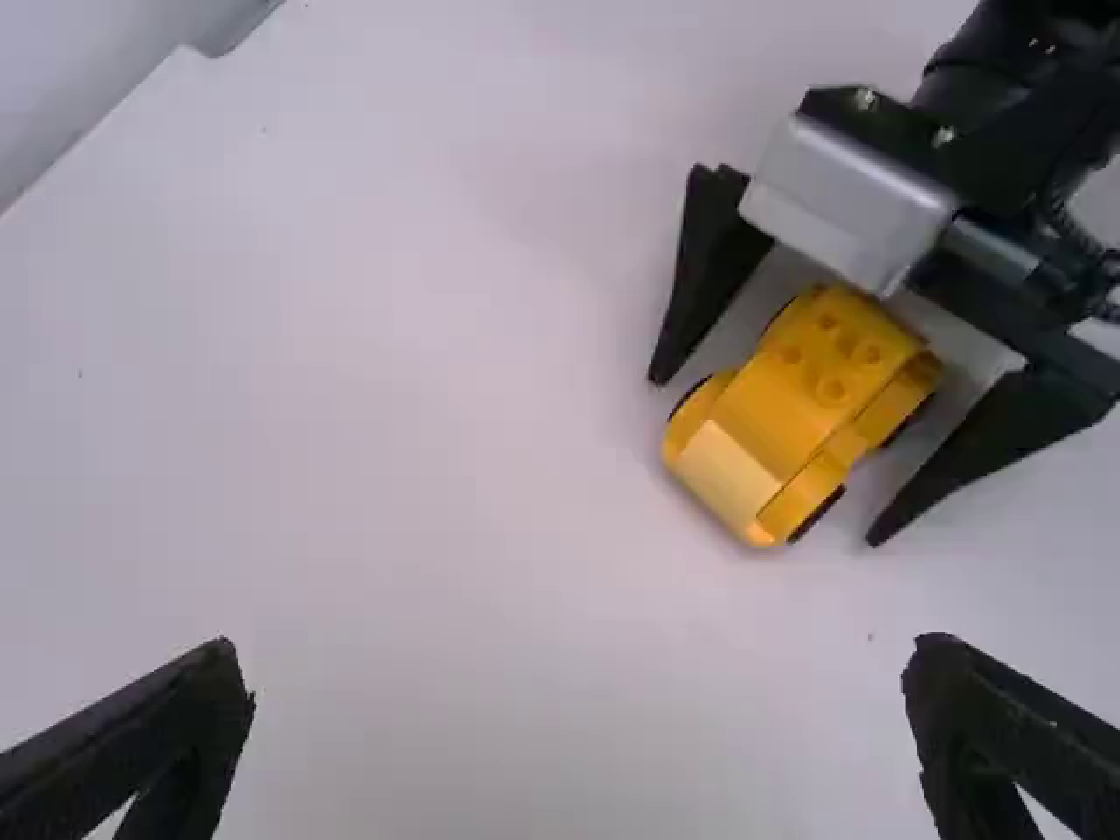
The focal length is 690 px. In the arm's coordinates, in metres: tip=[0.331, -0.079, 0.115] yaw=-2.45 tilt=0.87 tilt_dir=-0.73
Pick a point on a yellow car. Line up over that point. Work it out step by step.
Yellow car: at (788, 412)
Going straight down, the gripper lands at: (652, 697)
Error right in the image ≈ 0.049 m
Error up in the image ≈ 0.079 m
Image right, in the arm's axes = (cos(yaw), sin(yaw)) = (cos(-2.45), sin(-2.45)) = (-0.770, -0.638)
Image up, in the arm's axes = (-sin(yaw), cos(yaw)) = (0.638, -0.770)
Move = error right × image right + error up × image up = 0.049 × (-0.770, -0.638) + 0.079 × (0.638, -0.770) = (0.013, -0.092) m
Target = tip + move = (0.331, -0.079) + (0.013, -0.092) = (0.344, -0.171) m
Distance to move = √(0.013² + (-0.092)²) = 0.093 m
Lined up to begin with (within 0.02 m)? 0.093 ≥ 0.02, so no
